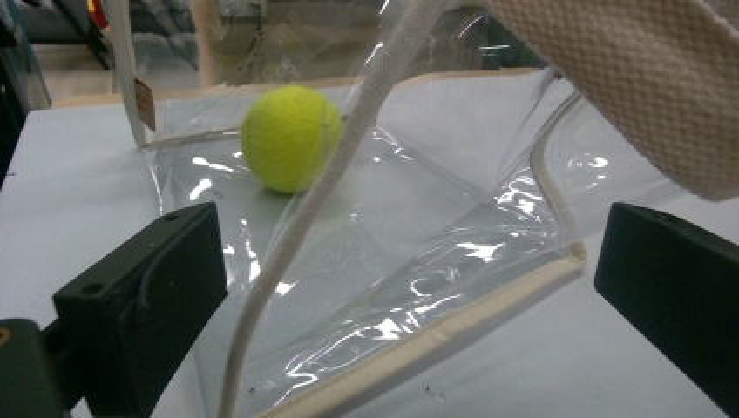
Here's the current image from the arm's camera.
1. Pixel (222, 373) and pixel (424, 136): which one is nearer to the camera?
pixel (222, 373)
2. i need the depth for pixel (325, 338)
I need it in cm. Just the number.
17.1
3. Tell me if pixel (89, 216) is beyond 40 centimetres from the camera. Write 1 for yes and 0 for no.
0
